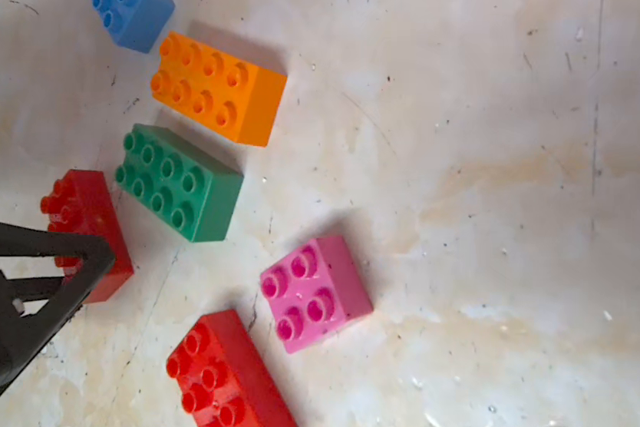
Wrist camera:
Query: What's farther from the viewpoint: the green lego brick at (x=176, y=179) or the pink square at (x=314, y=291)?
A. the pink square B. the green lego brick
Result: B.
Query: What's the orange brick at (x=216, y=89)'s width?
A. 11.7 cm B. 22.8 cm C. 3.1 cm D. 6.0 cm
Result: C.
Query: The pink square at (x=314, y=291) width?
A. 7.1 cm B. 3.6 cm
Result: B.
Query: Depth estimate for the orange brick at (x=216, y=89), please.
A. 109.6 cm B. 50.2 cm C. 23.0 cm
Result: C.
